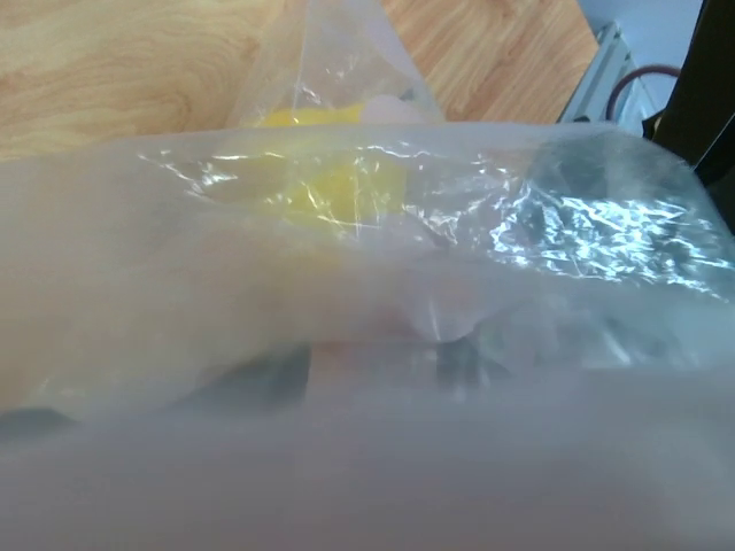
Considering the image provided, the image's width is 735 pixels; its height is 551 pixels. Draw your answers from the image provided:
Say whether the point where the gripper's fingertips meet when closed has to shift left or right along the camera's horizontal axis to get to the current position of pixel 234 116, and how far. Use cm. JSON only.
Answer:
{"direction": "left", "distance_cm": 6.1}

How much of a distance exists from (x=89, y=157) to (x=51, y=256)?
38 mm

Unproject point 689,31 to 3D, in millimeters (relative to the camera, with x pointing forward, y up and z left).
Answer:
(506, 282, -359)

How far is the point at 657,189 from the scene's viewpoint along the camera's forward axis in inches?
4.39

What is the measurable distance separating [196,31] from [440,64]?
0.165 m

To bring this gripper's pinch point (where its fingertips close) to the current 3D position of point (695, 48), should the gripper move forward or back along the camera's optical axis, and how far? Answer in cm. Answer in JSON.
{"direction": "back", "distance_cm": 4.7}

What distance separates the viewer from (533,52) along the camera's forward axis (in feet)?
1.272

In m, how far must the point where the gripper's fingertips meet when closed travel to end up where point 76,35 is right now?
0.154

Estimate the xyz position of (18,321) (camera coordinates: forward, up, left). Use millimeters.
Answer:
(136, -13, 110)

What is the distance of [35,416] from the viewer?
0.427 feet

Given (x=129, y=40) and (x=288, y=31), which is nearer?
(x=129, y=40)

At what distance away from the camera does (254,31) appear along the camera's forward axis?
0.687 ft

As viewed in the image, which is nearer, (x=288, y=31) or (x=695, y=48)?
(x=695, y=48)

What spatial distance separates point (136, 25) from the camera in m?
0.175

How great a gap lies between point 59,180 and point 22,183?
1.0cm

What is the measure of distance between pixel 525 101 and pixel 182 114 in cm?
28.2

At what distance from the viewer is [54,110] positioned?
0.501 feet

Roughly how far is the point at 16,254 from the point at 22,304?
0.017 metres

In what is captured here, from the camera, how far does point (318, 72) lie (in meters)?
0.230

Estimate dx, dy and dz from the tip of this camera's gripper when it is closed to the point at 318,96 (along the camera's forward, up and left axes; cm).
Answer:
(7.9, 11.3, 2.8)

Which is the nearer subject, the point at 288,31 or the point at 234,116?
the point at 234,116

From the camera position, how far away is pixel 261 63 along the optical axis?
209mm

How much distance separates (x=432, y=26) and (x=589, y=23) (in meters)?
0.346

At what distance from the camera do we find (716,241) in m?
0.102

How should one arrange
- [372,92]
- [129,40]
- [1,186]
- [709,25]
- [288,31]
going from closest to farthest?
[709,25], [1,186], [129,40], [288,31], [372,92]

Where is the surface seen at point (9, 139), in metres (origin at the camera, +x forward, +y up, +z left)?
(0.144, 0.045, 0.119)

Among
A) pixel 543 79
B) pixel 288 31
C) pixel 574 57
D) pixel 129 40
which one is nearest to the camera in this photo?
pixel 129 40
